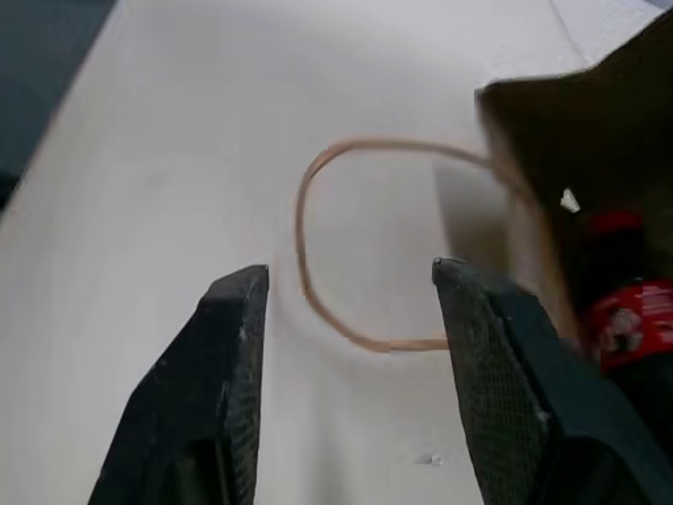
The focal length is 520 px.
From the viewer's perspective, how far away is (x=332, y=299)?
21.5 cm

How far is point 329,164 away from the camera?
260 mm

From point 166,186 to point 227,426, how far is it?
16.7cm

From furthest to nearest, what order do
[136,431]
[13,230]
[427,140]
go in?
[427,140] > [13,230] > [136,431]

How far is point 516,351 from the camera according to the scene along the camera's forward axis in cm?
7.0

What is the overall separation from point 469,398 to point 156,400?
0.048 metres

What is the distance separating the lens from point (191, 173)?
22.0cm

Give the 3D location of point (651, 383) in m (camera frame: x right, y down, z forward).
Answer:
(0.122, 0.050, 0.211)

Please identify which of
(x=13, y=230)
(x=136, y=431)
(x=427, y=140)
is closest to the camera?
(x=136, y=431)

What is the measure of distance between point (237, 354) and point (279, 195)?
0.556 feet

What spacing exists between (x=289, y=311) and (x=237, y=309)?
128 millimetres

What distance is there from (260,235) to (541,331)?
0.158 metres

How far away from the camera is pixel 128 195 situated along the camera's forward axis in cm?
20.1

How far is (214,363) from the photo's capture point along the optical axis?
6.8 centimetres

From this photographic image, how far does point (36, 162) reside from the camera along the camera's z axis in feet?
0.631

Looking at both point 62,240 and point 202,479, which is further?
point 62,240

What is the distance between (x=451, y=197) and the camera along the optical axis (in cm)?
28.3

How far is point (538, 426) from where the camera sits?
63mm

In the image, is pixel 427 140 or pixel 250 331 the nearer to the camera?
pixel 250 331

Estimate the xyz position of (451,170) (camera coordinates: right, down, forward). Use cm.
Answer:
(6.4, -4.6, 29.5)

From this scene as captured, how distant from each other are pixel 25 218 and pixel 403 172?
0.181m

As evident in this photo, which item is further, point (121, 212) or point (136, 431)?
point (121, 212)

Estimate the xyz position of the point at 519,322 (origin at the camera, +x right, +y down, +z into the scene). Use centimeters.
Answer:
(2.5, 1.0, 7.4)
